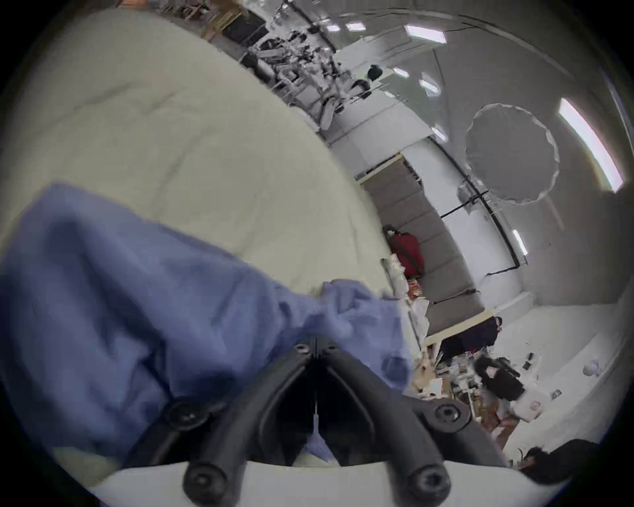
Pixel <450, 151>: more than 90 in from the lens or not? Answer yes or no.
yes
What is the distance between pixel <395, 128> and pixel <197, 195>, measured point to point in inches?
131.6
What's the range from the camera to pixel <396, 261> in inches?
33.1
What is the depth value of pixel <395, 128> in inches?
96.0
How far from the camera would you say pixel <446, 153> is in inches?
225.5
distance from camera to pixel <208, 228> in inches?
5.1
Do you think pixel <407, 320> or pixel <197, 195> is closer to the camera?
pixel <197, 195>
